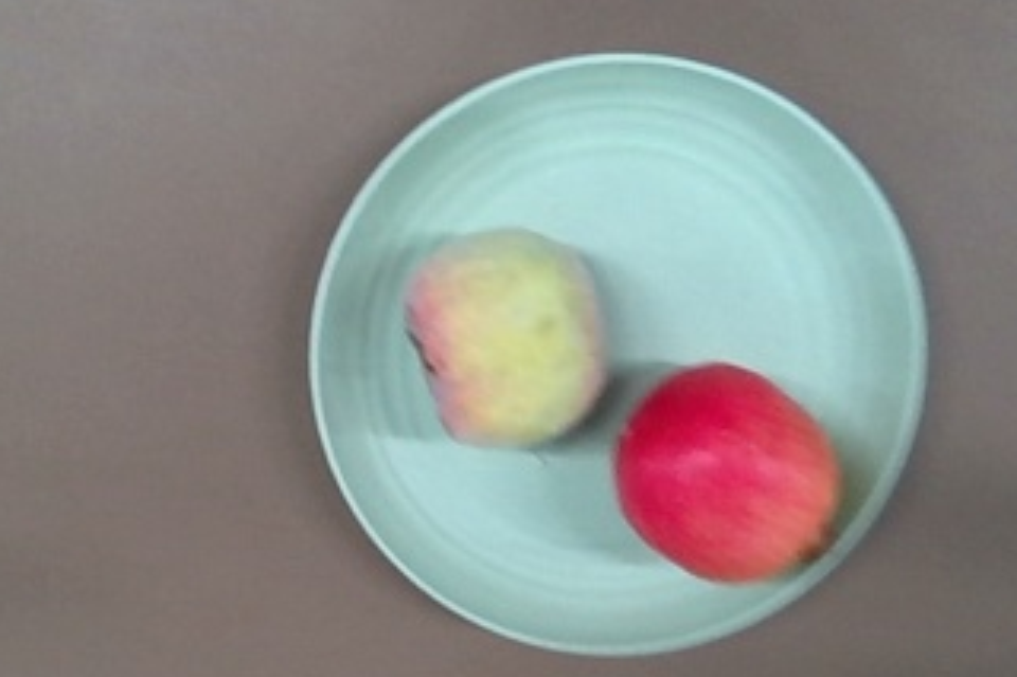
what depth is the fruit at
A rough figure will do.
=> 16 inches
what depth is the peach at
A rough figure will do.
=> 16 inches
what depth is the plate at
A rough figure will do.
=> 18 inches
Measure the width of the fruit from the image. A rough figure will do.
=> 3 inches
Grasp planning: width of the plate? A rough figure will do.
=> 9 inches
